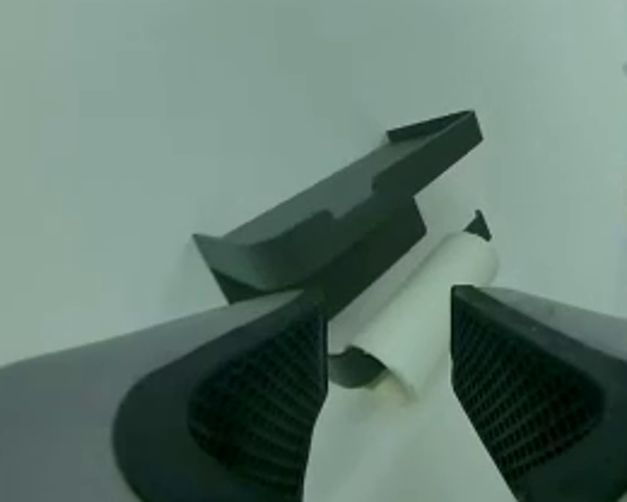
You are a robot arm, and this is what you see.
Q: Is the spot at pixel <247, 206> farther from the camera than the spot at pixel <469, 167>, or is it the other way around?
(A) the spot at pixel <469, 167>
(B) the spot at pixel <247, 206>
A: A
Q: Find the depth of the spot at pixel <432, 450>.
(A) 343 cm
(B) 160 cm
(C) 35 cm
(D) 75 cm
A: C
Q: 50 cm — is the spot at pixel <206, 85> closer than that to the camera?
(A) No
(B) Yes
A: B
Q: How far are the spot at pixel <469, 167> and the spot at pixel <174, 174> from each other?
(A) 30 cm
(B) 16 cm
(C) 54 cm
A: A
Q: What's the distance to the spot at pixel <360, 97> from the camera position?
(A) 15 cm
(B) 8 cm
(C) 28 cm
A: C
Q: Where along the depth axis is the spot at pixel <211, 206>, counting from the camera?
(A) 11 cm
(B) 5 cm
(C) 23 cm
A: C
